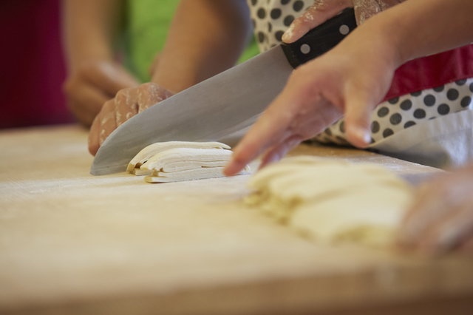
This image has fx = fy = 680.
> How far off is the knife handle at 320,38 from whoever took this picture?
about 64.9 centimetres
> How far off is the sliced dough strands at 168,146 from whoever took this picture?
about 61.0 centimetres
> How far off is the point at 253,82 from whoever took this picture?
about 65.0 centimetres
> How far off is the chef's knife at 219,99 from whoever took this picture?
about 64.1 centimetres
> How far off is the point at 227,55 from whoever took this picture?
about 91.0 centimetres
> How far off is the point at 378,257 from whoever took this picture?
about 39.8 centimetres
